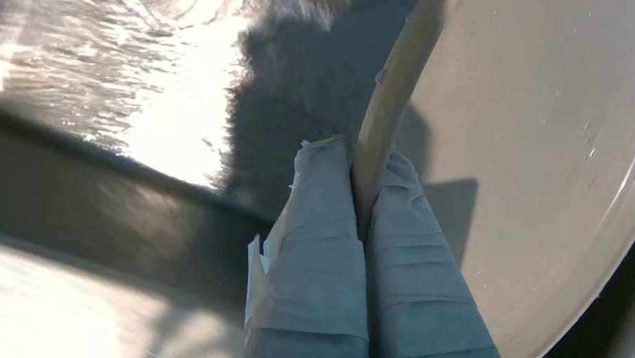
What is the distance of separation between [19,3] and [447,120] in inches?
16.13

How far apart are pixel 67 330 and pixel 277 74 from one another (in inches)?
12.11

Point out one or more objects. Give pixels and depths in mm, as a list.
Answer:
- wet white dish (560,137): 213 mm

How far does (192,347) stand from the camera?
246 millimetres

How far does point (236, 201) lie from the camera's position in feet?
1.474

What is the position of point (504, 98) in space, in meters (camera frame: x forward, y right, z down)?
(0.182, 0.075, -0.033)

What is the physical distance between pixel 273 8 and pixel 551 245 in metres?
0.337

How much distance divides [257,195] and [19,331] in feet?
0.840

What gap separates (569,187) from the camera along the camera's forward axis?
0.752 ft

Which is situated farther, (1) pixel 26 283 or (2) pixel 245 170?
(2) pixel 245 170

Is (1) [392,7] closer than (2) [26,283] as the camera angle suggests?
No

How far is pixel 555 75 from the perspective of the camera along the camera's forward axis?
19.4cm

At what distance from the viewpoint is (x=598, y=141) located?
0.227m

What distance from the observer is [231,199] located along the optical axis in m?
0.449

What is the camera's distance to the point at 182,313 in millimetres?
243

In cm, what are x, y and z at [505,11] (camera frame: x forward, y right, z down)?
(15.9, 6.6, -5.9)

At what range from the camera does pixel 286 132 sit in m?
0.465
